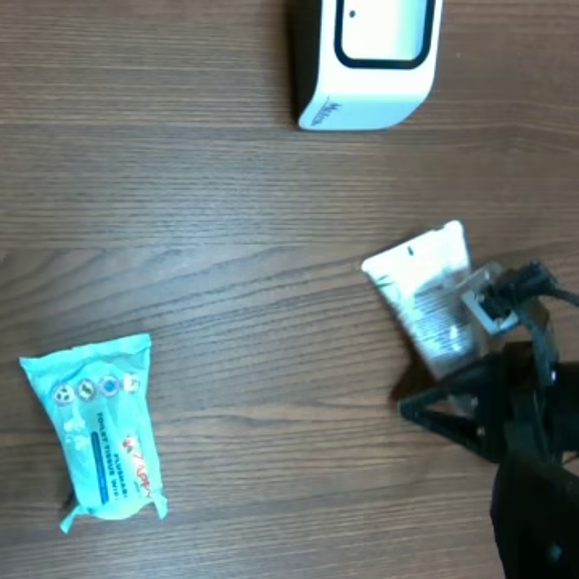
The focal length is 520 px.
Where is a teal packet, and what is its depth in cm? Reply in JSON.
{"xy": [89, 378], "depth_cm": 35.0}
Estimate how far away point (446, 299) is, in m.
0.426
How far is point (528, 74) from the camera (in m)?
0.459
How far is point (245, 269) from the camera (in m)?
0.397
